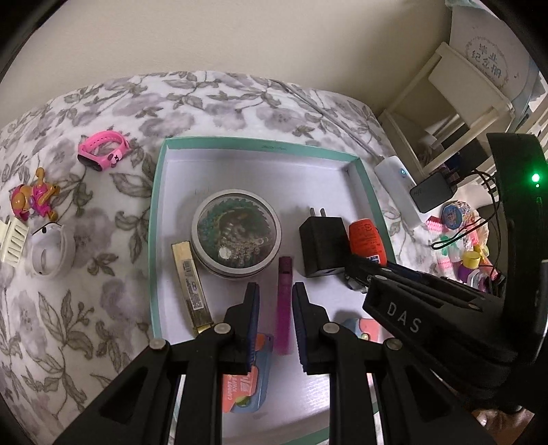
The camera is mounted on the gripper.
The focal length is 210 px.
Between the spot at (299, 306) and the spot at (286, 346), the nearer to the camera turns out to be the spot at (299, 306).
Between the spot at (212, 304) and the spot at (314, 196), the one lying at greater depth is the spot at (314, 196).
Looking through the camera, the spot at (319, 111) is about 0.309 m away.
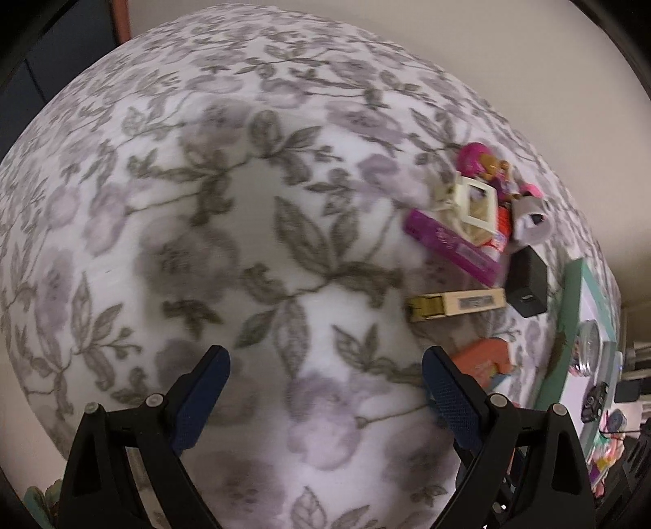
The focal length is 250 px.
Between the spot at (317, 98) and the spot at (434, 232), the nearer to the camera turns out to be the spot at (434, 232).
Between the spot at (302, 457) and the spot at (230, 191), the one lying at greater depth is the spot at (230, 191).
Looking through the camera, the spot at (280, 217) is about 0.155 m away.
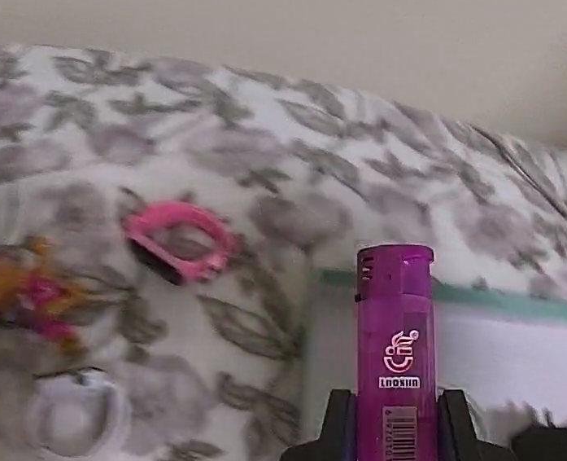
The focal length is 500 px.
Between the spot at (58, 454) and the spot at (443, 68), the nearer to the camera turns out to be the spot at (58, 454).
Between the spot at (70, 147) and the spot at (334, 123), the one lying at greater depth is the spot at (334, 123).
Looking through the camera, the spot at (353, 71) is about 0.441 m away.
